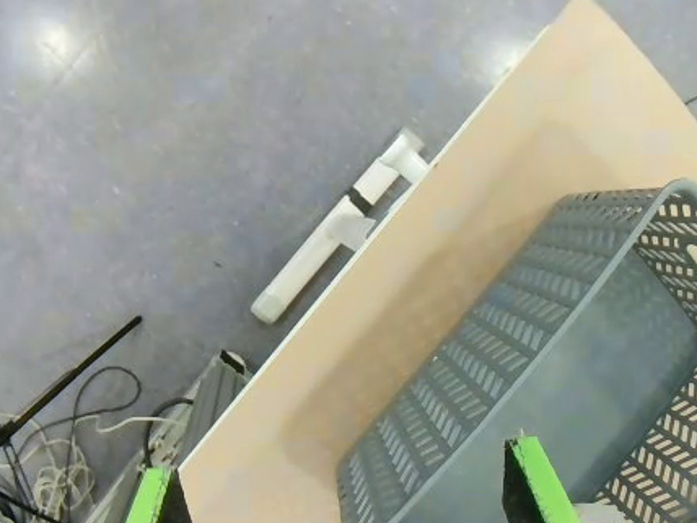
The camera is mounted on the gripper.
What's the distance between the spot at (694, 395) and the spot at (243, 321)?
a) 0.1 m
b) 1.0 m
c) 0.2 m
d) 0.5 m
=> b)
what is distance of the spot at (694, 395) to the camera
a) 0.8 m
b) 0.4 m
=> b)
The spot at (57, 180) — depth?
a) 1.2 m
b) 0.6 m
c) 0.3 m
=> a)
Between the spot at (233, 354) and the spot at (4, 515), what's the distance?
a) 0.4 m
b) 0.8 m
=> b)
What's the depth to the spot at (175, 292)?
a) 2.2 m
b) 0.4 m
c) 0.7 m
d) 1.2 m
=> d)
